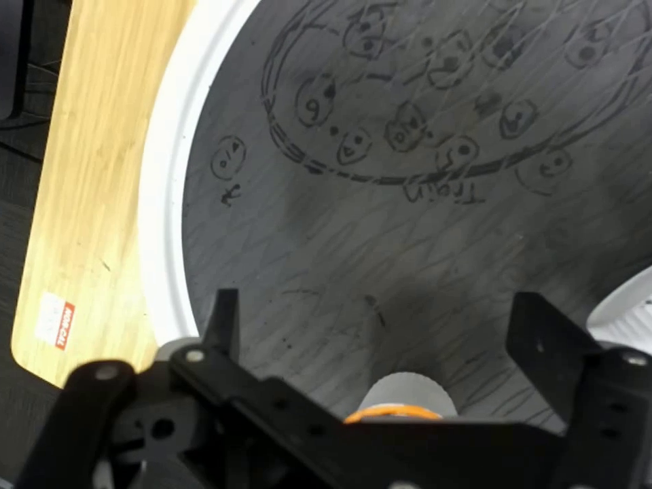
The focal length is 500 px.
[INFO] distance point (487,27) to point (19,403) (centimetres): 195
[INFO] dist point (208,359) to point (488,459) (centimetres): 6
[INFO] depth gap point (19,403) vs point (64,438) (centimetres): 156
[INFO] depth reading for point (487,27) (centimetres): 17
